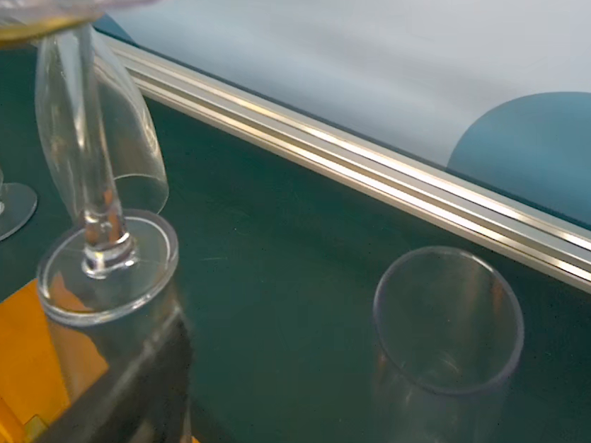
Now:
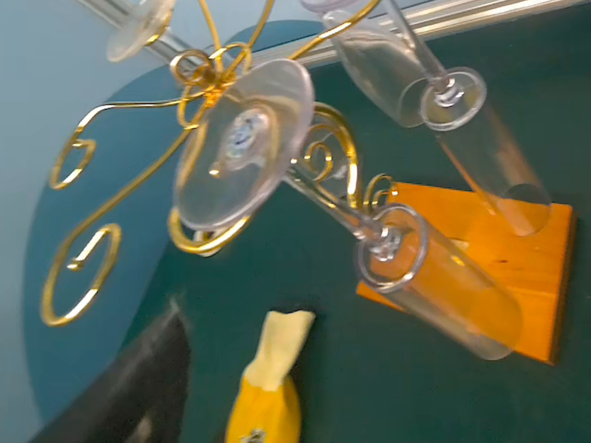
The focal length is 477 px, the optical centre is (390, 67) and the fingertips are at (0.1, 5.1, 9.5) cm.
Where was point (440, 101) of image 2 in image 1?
[90, 264]
